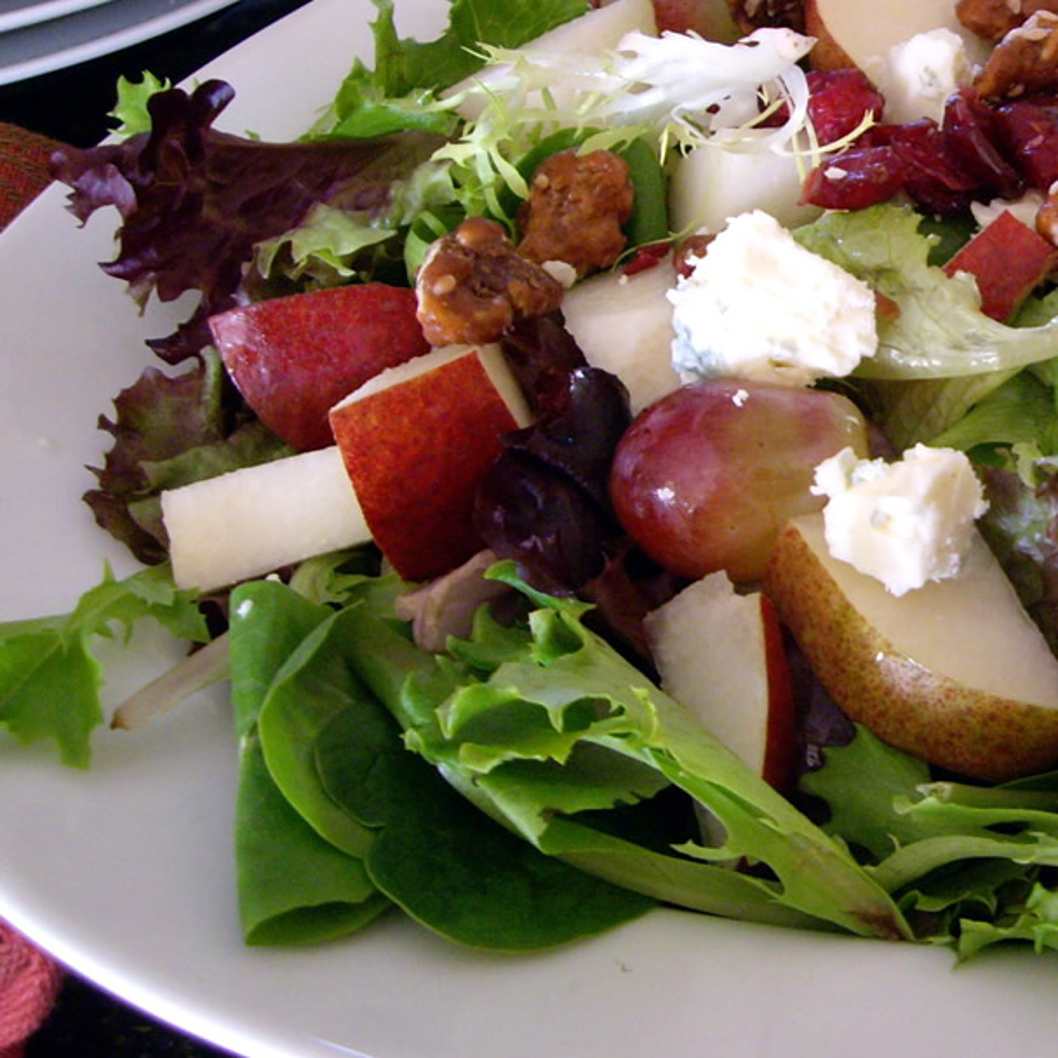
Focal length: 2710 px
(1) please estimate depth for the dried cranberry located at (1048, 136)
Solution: about 14.9 in
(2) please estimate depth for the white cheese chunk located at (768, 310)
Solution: about 13.9 in
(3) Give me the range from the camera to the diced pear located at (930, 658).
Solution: about 13.0 in
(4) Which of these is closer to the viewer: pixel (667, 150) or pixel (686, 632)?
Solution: pixel (686, 632)
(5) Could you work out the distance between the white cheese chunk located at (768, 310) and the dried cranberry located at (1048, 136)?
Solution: about 2.1 in
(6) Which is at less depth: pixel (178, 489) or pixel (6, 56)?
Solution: pixel (178, 489)
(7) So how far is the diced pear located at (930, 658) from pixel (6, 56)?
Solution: about 7.6 in
